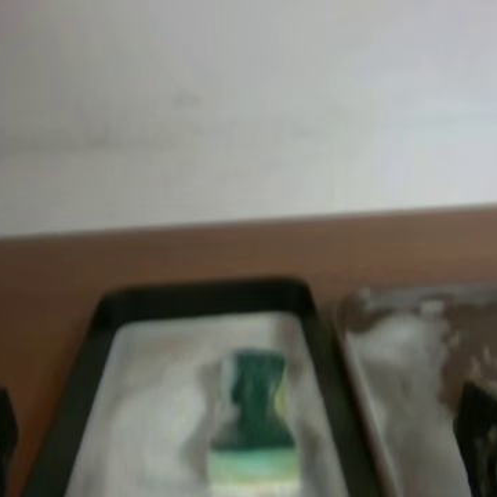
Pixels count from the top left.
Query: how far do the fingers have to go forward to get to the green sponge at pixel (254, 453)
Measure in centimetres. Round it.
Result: It's 11cm.
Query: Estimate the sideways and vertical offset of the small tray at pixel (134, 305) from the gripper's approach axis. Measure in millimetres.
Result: Go 97mm to the left and 161mm down.
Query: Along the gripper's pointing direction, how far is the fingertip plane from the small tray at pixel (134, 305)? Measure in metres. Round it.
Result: 0.28m in the pointing direction.
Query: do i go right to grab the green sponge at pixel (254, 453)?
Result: yep
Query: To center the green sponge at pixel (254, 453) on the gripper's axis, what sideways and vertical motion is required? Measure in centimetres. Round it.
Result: Go 1cm to the right and 15cm down.
